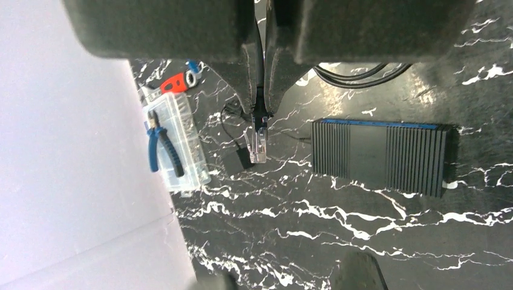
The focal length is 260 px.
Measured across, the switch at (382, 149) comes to 7 cm.
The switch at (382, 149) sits 27 cm from the camera.
